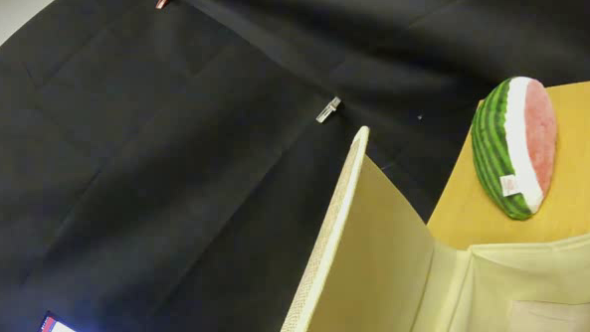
Q1. Now find how far pixel x=277, y=202 is from the watermelon-slice plush at x=513, y=145. Measure in cm. Tell me briefly.
A1. About 67.2cm, straight-line.

Q2. Quick check: how far is pixel x=93, y=139 from pixel x=300, y=211? Measure in cm. Tell me briefly.
A2. Roughly 67.2cm in a straight line.

Q3. Please determine whether the watermelon-slice plush at x=513, y=145 is closer to the camera than pixel x=93, y=139.
A3. Yes.

Q4. Find the depth of pixel x=300, y=211. Measure in cm. Tell me briefly.
A4. Around 96.0cm.

Q5. depth check: pixel x=35, y=190 vs pixel x=535, y=231, which is farther
Answer in a sentence.
A5. My answer is pixel x=35, y=190.

Q6. which one is more distant pixel x=122, y=15 or pixel x=70, y=224
Tell me briefly.
A6. Probably pixel x=122, y=15.

Q7. Estimate the camera's range to pixel x=277, y=202. Measure in cm. Tell me briefly.
A7. Roughly 94.5cm from the viewpoint.

